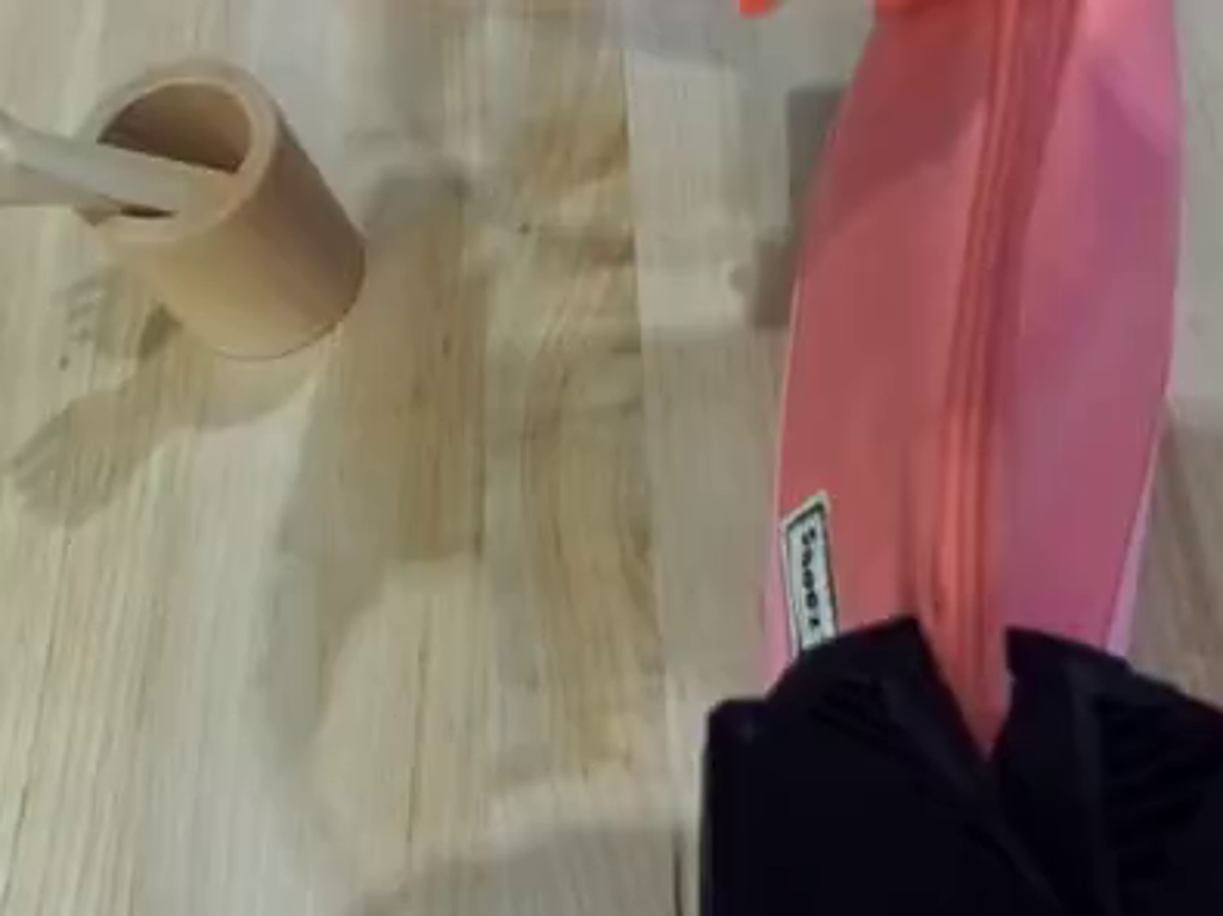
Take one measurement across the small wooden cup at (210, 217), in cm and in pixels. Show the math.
Real span ≈ 5.4 cm
Edges: (131, 269), (305, 156)
Span in pixels = √((305 − 131)² + (269 − 156)²) = 207 px
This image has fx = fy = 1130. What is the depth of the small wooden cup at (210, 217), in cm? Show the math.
Depth = focal length × real span ÷ span in pixels = 1130 × 5.4 ÷ 207 = 29.5 cm
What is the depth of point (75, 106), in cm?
38.1
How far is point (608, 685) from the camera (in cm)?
28.5
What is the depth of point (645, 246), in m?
0.331
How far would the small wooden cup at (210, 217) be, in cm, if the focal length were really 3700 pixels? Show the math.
Depth = focal length × real span ÷ span in pixels = 3700 × 5.4 ÷ 207 = 96.5 cm
